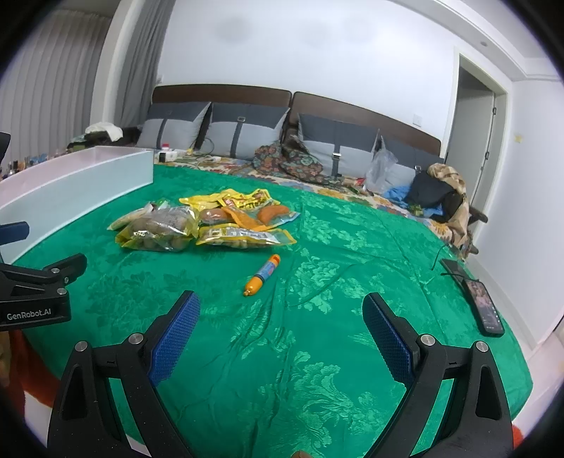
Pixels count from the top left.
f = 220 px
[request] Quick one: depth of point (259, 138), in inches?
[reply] 53.1 in.
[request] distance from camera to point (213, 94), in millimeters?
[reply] 1434 mm.
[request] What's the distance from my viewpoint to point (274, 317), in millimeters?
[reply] 234 mm.
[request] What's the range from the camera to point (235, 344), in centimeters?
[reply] 19.4 cm.
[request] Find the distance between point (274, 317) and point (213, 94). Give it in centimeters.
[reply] 178.1 cm.
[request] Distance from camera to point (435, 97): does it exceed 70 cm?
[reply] Yes.
